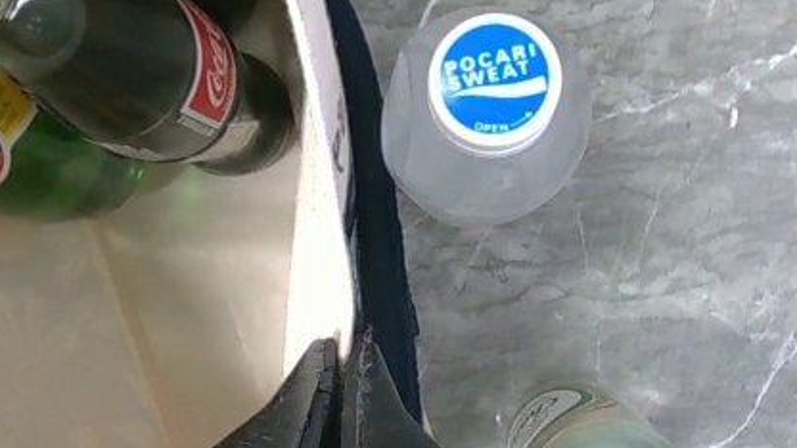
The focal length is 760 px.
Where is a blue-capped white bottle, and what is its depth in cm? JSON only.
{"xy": [485, 117], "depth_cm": 16.7}
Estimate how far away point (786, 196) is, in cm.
35.8
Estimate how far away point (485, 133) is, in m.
0.167
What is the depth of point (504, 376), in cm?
37.6
